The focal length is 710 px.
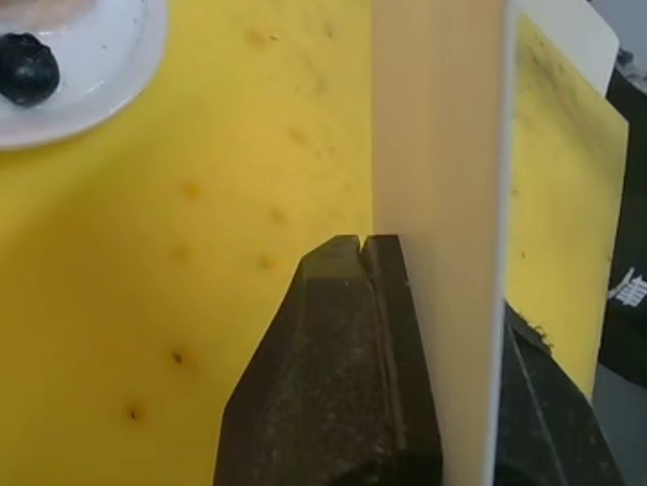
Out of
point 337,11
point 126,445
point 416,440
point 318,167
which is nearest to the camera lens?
point 416,440

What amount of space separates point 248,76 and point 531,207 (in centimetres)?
11.6

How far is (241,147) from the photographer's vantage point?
0.542ft

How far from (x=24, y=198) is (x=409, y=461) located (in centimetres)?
9.0

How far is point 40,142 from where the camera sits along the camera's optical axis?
11.8 cm

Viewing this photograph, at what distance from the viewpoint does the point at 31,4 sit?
11.9cm

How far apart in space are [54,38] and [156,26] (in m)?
0.029

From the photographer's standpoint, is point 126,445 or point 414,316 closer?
point 414,316

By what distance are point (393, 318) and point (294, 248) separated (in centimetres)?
9.2

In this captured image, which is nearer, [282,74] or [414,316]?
[414,316]

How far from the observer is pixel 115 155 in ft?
0.456

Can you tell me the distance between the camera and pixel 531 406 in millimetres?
64

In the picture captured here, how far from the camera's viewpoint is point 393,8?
9.0 centimetres

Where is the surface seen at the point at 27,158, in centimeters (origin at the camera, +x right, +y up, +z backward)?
(-5.3, 1.5, -12.6)

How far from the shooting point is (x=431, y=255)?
0.215 feet

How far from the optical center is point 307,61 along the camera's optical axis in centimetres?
20.3

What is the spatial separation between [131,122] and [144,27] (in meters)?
0.021

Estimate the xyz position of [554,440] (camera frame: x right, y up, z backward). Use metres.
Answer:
(0.020, -0.017, -0.062)

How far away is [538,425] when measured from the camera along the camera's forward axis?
62mm

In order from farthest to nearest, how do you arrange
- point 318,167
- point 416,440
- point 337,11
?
point 337,11 > point 318,167 > point 416,440

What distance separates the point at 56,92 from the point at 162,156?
0.028 meters

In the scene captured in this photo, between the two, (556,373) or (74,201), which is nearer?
(556,373)

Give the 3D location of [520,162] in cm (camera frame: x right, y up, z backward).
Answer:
(7.1, 2.9, -25.5)
